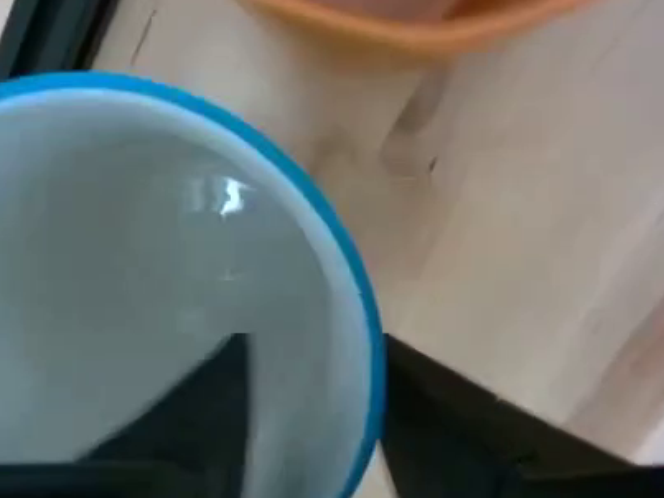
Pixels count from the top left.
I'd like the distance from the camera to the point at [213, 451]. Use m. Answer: 0.062 m.
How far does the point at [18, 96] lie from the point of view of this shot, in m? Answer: 0.075 m.
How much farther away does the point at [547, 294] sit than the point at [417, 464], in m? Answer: 0.103 m.
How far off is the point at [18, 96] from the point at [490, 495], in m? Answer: 0.084 m.
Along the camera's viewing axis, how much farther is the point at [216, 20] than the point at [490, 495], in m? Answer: 0.103 m.
